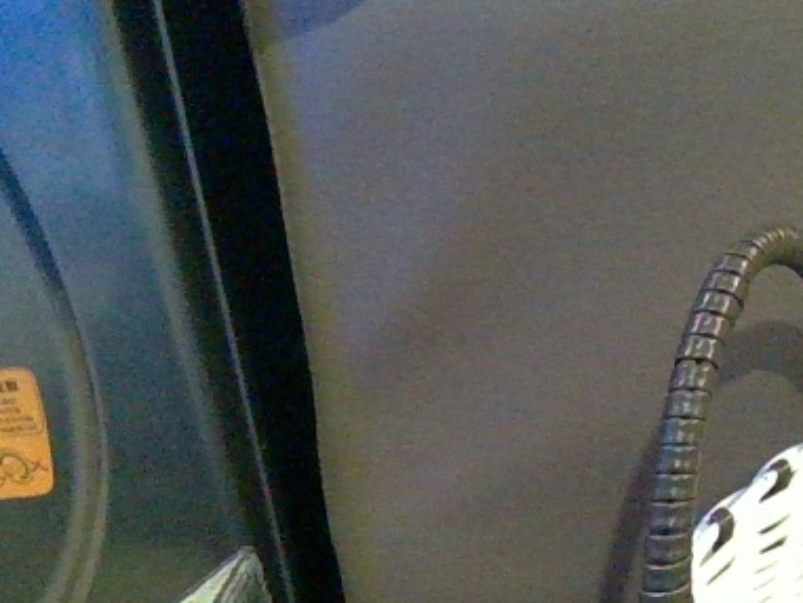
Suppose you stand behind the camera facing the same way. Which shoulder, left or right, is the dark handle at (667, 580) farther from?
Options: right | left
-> left
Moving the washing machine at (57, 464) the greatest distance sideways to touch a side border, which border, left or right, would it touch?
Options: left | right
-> right
